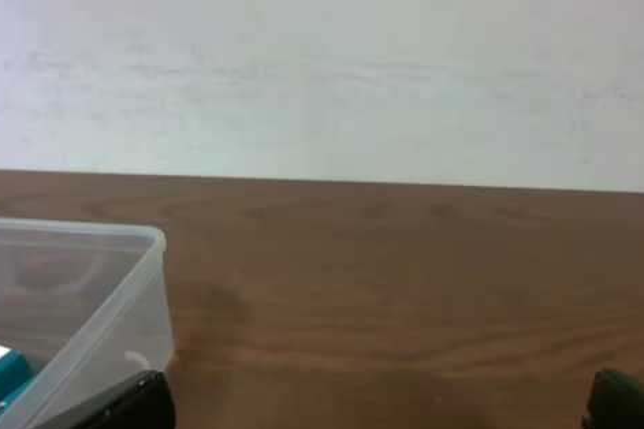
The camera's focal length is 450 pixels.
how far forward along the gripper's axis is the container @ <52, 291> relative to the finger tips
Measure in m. 0.223
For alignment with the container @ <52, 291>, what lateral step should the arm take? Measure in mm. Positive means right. -251
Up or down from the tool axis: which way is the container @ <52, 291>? down
